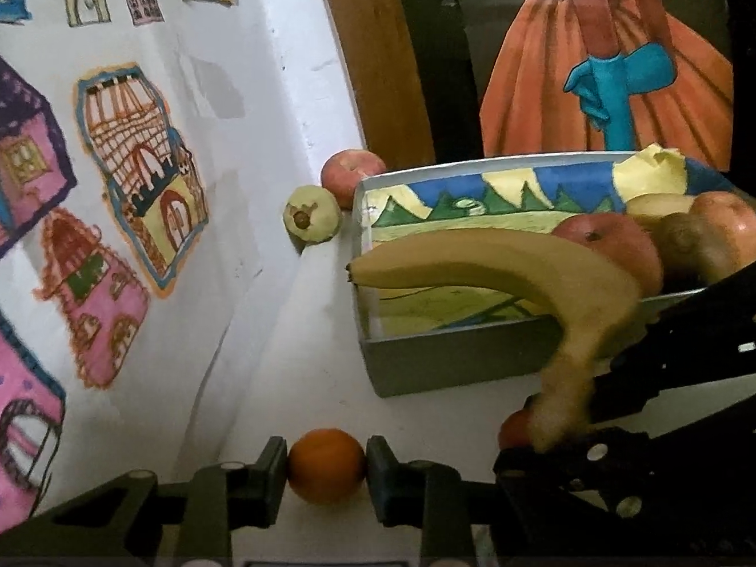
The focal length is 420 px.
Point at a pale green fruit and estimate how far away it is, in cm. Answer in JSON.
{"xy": [313, 214], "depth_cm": 35.1}
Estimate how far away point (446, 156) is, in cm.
64.8
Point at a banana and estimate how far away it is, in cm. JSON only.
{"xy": [522, 269], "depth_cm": 16.3}
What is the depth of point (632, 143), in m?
0.554
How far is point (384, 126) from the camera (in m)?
0.430
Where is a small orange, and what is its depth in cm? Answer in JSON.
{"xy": [326, 465], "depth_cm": 15.5}
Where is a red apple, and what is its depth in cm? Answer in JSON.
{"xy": [351, 169], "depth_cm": 39.5}
